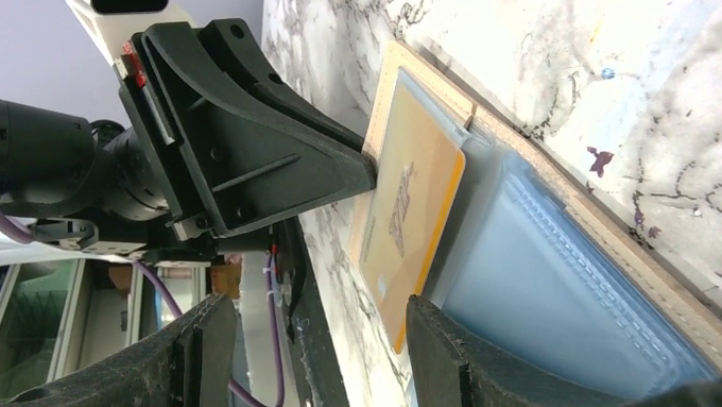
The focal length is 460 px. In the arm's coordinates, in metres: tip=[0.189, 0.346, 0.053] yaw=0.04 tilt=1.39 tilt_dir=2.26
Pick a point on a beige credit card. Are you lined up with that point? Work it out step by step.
Beige credit card: pixel (420, 157)
Where the gripper would land, going straight down: (440, 298)
Offset right in the image ~ 0.017 m, ignoring height (the point only appears left of the landing spot because of the viewpoint)
Offset up in the image ~ 0.045 m
Image right, in the arm's axes = (cos(yaw), sin(yaw)) = (cos(0.04), sin(0.04)) = (0.999, 0.040)
Image up, in the arm's axes = (-sin(yaw), cos(yaw)) = (-0.040, 0.999)
Move = offset right * image right + offset up * image up = 0.017 * (0.999, 0.040) + 0.045 * (-0.040, 0.999) = (0.015, 0.046) m
New position = tip + move = (0.189, 0.346) + (0.015, 0.046) = (0.204, 0.392) m
Distance to move = sqrt(0.015**2 + 0.046**2) = 0.048 m
Lined up (within 0.02 m)? 0.048 >= 0.02, so no
